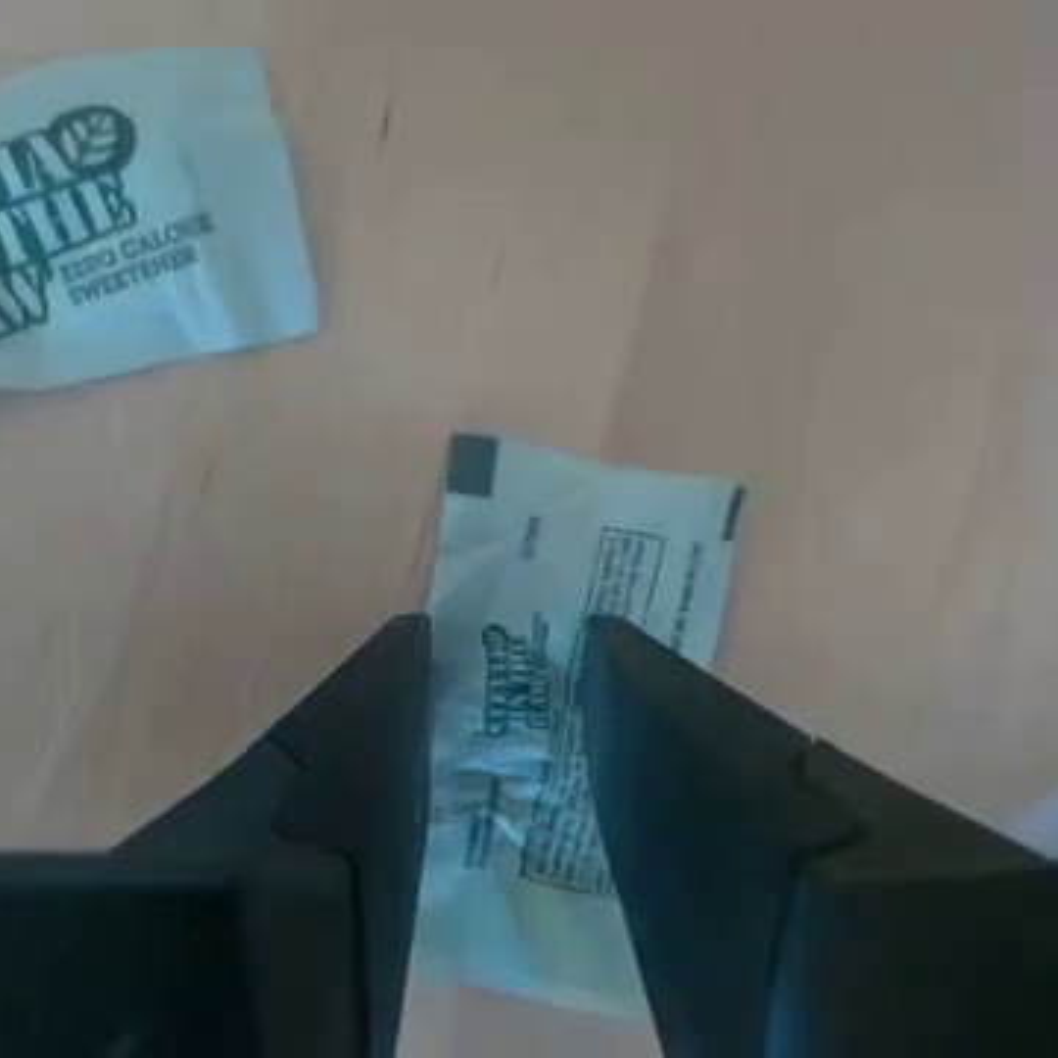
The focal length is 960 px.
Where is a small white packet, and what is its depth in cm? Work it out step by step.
Position in the image: (577, 539)
Opposite edges: (500, 987), (600, 465)
Span in pixels = √((600 − 500)² + (987 − 465)²) = 531 px
True span ≈ 6.0 cm
Depth = focal length × true span ÷ span in pixels = 960 × 6.0 ÷ 531 = 10.8 cm
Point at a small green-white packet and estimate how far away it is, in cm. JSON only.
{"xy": [30, 233], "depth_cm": 9.9}
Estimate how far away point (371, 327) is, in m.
0.106
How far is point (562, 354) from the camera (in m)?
0.109
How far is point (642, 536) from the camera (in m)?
0.109
